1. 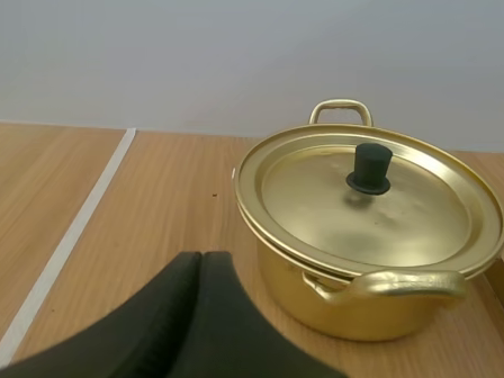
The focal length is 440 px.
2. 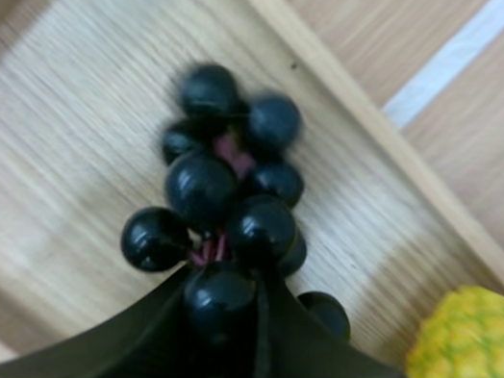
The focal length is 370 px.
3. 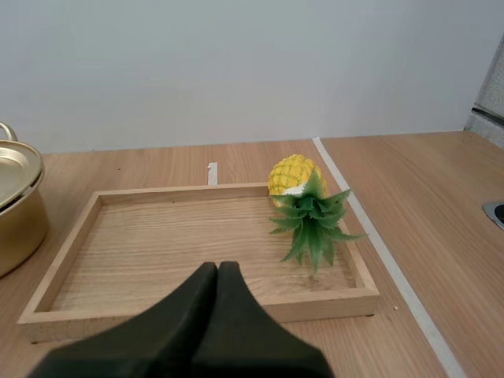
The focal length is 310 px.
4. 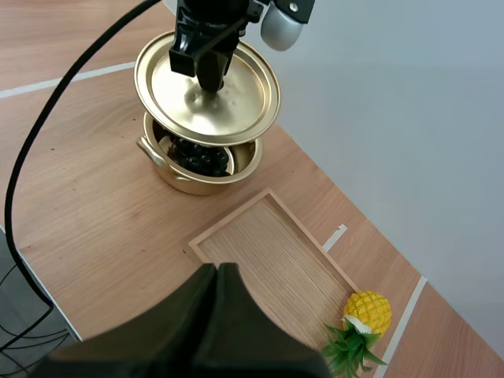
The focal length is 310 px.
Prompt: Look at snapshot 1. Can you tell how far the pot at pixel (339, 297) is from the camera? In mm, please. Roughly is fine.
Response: 222 mm

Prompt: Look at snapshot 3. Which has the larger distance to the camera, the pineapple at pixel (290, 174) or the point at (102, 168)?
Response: The point at (102, 168)

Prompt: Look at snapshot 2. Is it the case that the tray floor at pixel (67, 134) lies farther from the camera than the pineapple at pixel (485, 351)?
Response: Yes

